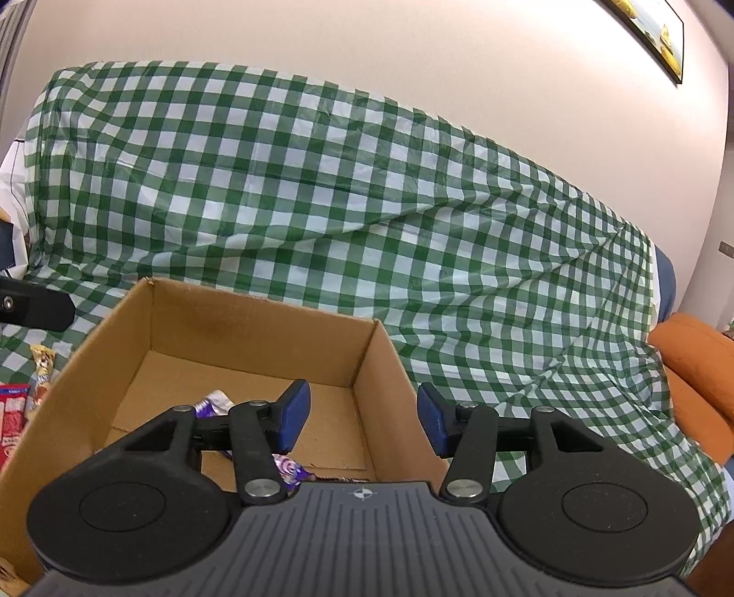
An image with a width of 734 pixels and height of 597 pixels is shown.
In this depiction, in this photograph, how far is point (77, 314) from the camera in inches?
15.47

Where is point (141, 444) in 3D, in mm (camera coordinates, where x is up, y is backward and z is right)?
(-34, -68, -55)

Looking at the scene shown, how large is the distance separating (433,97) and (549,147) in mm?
352

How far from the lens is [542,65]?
2.145 feet

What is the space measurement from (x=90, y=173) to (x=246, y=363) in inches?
18.47

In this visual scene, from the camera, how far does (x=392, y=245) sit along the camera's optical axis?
62.6cm

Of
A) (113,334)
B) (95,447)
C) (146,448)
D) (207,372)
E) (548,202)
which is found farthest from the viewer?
(548,202)

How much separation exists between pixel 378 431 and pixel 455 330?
369 millimetres

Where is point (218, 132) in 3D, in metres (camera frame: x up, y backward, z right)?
(0.311, -0.517, -0.257)

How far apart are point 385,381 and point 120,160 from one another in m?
0.56

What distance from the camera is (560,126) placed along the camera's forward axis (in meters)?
0.72

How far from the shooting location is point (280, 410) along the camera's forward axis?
0.331 ft

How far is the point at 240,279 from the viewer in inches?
22.76

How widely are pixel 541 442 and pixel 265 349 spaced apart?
36.3 centimetres

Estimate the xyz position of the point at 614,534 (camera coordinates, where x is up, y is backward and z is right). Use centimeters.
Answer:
(-3.7, -3.5, 4.2)

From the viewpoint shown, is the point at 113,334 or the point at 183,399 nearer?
the point at 113,334

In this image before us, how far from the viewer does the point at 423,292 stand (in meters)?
0.64

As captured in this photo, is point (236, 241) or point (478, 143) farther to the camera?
point (478, 143)

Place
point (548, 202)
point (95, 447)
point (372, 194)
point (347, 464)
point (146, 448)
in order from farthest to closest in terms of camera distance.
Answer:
point (548, 202)
point (372, 194)
point (347, 464)
point (95, 447)
point (146, 448)

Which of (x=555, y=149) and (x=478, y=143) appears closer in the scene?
(x=478, y=143)

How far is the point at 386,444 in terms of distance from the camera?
31.4 cm

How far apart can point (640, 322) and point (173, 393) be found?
3.972ft

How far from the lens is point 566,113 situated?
0.71m
